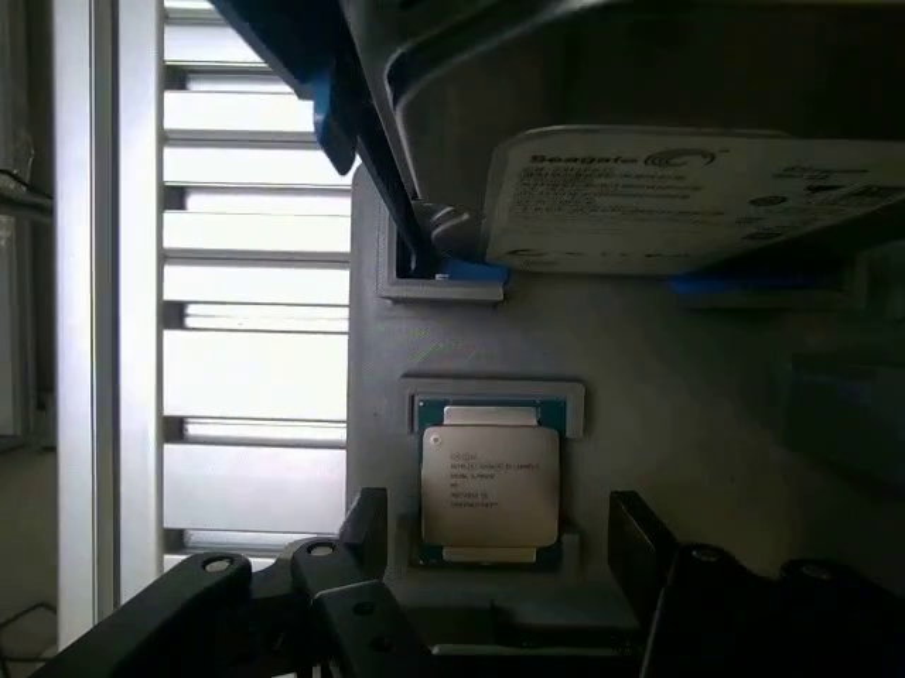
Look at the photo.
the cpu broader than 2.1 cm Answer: Yes.
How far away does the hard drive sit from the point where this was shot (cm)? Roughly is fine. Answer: 8 cm.
